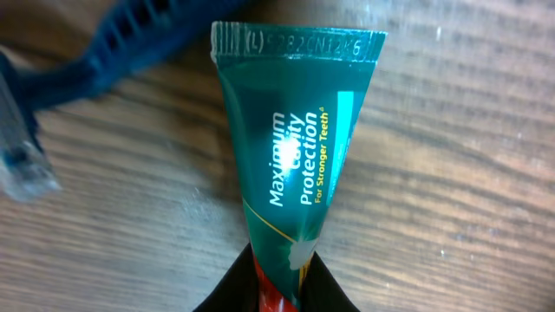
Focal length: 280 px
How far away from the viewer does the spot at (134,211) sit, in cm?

8.9 centimetres.

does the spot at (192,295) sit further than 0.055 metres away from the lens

yes

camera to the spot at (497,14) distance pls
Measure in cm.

6.4 centimetres or so.

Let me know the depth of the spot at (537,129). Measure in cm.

Around 7.8 centimetres.

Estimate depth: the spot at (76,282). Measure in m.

Estimated at 0.105 metres.

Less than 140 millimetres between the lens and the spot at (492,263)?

yes

